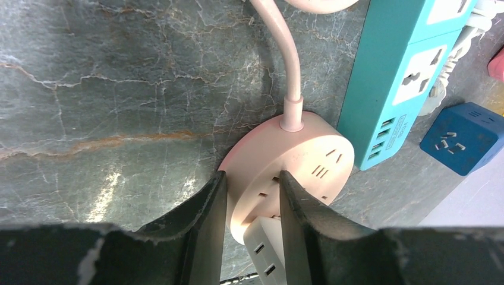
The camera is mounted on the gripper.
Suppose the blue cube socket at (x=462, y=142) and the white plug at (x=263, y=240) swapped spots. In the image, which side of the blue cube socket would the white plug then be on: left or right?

right

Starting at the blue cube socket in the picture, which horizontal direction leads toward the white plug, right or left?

left

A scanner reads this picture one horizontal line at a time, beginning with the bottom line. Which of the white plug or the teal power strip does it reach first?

the white plug

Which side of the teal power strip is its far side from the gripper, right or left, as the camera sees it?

right

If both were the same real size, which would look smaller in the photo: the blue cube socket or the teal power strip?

the blue cube socket

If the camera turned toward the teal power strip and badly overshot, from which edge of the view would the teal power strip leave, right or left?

left

